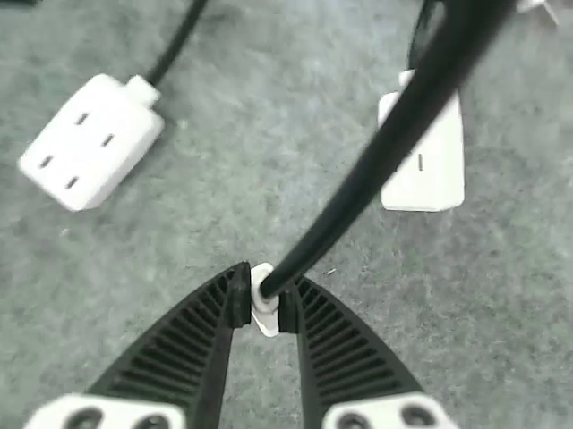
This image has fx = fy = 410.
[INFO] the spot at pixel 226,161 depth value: 18.5 cm
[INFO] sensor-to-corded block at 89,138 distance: 16.1 cm
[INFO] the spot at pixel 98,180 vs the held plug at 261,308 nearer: the held plug at 261,308
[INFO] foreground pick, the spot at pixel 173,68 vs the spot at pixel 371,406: the spot at pixel 371,406
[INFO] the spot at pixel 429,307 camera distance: 20.2 cm
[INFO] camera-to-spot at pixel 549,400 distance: 21.5 cm
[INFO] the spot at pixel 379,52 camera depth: 17.9 cm
